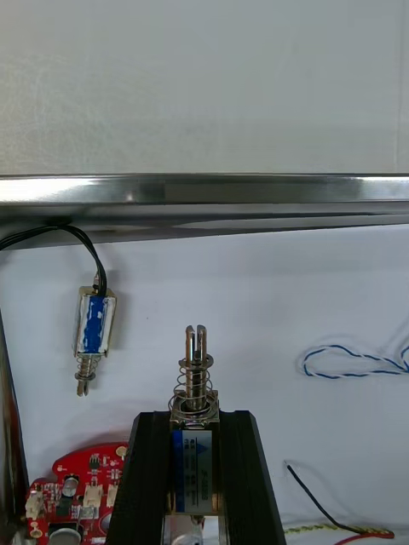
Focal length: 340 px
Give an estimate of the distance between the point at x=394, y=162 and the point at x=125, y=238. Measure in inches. Approx. 5.8 in.
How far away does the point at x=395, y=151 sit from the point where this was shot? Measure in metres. Approx. 0.176 m.
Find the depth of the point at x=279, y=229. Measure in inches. Approx. 6.7 in.
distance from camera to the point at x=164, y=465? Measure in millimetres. Approx. 80 mm.
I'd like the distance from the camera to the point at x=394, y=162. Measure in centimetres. Approx. 17.7 cm.
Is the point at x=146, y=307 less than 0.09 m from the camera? No.
